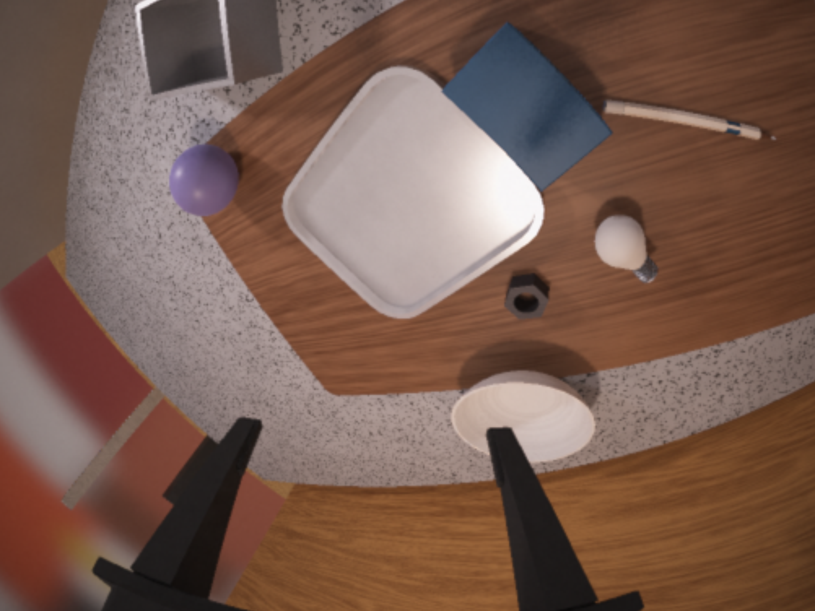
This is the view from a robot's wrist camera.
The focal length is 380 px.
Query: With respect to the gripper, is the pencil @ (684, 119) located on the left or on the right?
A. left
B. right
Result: B.
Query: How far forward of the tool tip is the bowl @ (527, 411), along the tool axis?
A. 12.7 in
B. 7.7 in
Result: B.
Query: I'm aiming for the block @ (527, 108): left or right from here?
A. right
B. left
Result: A.
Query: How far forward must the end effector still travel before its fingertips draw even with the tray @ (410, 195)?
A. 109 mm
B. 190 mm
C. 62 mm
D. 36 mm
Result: B.
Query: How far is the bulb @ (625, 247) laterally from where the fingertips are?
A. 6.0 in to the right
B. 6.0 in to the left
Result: A.
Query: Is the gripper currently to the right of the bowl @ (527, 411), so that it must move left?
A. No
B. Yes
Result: A.
